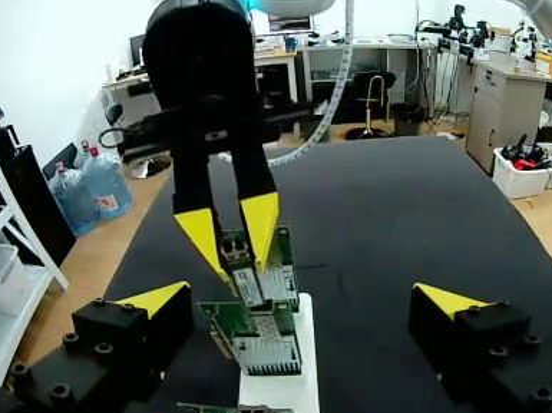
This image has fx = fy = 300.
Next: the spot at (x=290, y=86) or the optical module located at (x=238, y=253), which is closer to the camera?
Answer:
The optical module located at (x=238, y=253), I think.
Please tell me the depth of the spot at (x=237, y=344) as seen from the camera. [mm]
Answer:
Depth: 229 millimeters.
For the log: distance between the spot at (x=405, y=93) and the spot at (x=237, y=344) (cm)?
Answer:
Best guess: 286 centimeters.
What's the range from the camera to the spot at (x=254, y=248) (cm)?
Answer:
Around 20 centimeters.
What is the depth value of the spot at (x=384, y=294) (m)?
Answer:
Maybe 0.35 meters.
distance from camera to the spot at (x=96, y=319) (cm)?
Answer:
Approximately 7 centimeters.
